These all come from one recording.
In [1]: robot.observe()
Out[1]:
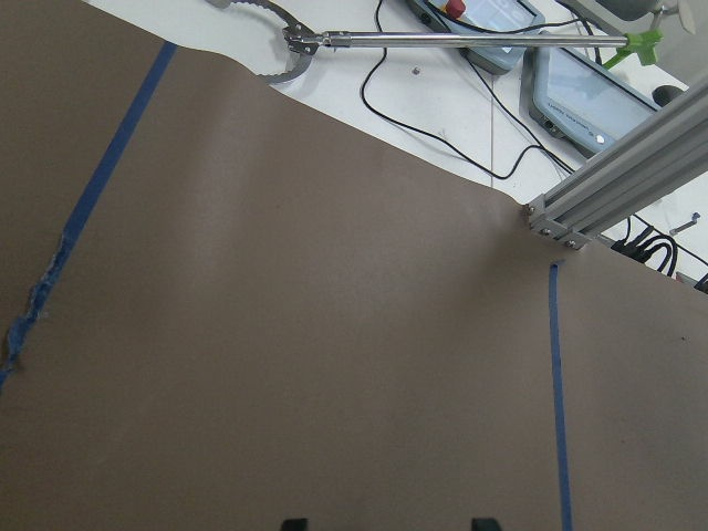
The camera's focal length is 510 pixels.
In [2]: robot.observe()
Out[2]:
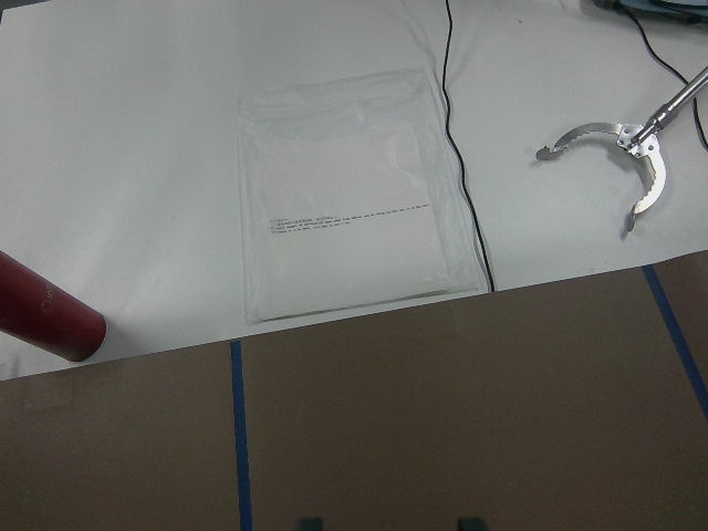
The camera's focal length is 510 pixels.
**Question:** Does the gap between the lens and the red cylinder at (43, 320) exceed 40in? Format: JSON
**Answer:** {"answer": false}

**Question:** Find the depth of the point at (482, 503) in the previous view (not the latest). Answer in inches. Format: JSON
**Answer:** {"answer_in": 14.4}

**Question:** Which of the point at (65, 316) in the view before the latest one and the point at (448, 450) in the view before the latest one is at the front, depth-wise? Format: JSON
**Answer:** {"answer": "point at (65, 316) in the view before the latest one"}

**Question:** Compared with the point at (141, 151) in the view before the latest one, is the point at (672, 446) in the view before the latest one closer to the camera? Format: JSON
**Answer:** {"answer": false}

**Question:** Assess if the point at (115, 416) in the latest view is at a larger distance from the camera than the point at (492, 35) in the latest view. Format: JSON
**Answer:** {"answer": false}

